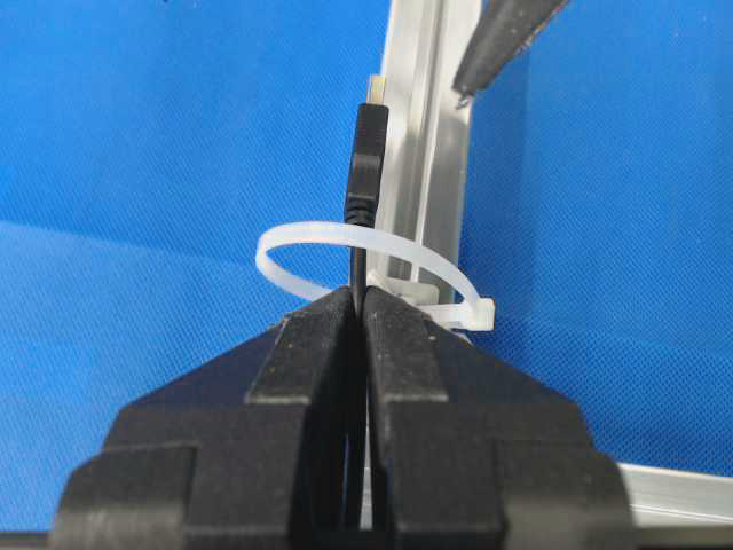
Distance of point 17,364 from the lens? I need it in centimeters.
22.2 cm
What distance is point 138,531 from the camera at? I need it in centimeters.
6.4 cm
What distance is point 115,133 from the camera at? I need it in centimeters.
25.4 cm
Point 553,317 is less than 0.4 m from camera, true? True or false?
true
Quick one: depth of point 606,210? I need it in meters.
0.246 m
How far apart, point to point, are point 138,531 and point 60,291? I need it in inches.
7.2 in
